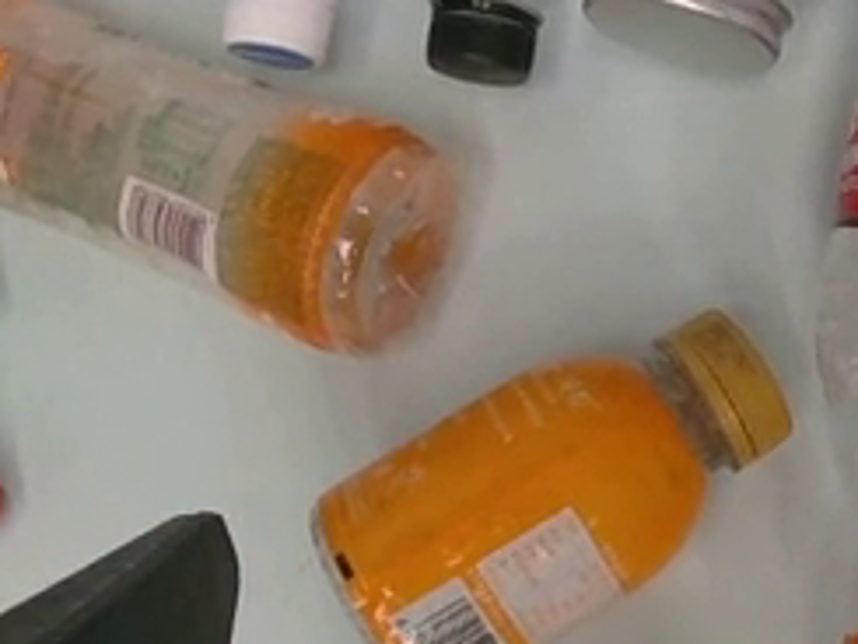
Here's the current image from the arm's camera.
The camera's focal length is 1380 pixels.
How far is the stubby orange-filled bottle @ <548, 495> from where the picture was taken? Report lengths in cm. Approx. 32.3 centimeters.
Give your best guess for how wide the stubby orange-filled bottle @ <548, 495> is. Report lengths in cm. Approx. 5.8 centimeters.
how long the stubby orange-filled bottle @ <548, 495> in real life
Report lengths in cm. Approx. 11.6 centimeters.
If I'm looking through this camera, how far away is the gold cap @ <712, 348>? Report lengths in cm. Approx. 34.2 centimeters.
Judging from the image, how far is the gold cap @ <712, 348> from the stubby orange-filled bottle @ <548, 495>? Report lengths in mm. Approx. 57 millimeters.
